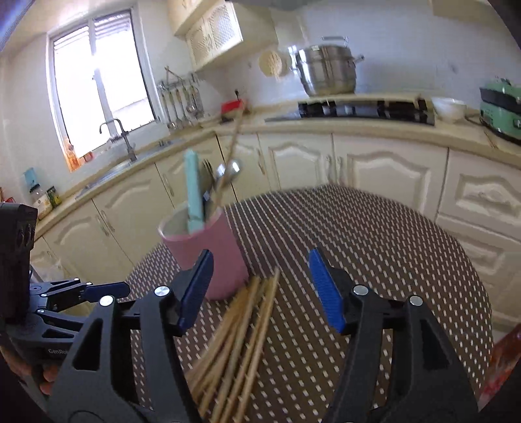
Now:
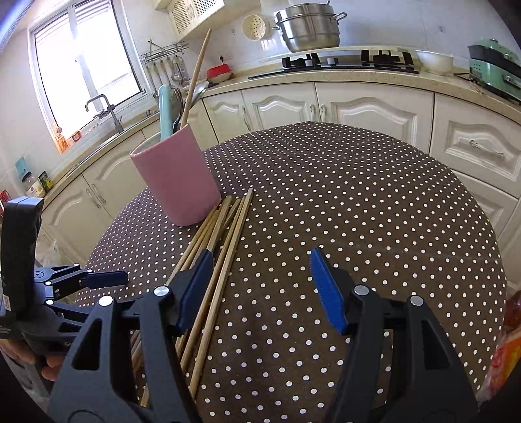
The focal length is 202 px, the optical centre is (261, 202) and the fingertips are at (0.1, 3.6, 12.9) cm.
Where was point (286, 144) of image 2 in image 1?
[307, 215]
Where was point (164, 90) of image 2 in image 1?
[192, 160]
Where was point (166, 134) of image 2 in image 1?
[197, 212]
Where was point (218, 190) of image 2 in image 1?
[245, 265]
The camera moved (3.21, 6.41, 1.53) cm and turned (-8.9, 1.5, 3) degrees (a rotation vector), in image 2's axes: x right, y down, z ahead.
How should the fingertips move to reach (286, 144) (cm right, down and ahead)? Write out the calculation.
Match in image 1: (307, 215)
Lens distortion: small
Corrected for the turn = (307, 215) rotated by (8.9, -1.5, -3) degrees = (301, 181)
Shift in y = 181 - 144 = 37 px
Pixels from centre = 181 - 202 = -21 px
Depth = (focal length * move down - pixels from centre * move ahead) / shift = (202 * 6.41 - (-21) * 1.53) / 37 = (1294.82 - (-32.13)) / 37 = 1326.95 / 37 = 35.9 cm
Right of the camera ≈ 4.5 cm
Down from the camera ≈ -10.6 cm
From the fingertips = (right, down, depth) - fingertips = (4.5, -10.6, 35.9) - (0.1, 3.6, 12.9) = (4.4, -14.2, 23.0) cm
Would closing now pinch that exact spot? no
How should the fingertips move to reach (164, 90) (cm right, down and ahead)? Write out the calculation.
Match in image 1: (192, 160)
Lens distortion: too large to triangulate
Depth ≈ 22.4 cm
Right of the camera ≈ -13.4 cm
Down from the camera ≈ -15.4 cm
From the fingertips = (right, down, depth) - fingertips = (-13.4, -15.4, 22.4) - (0.1, 3.6, 12.9) = (-13.5, -19.0, 9.5) cm
Would closing now pinch that exact spot? no
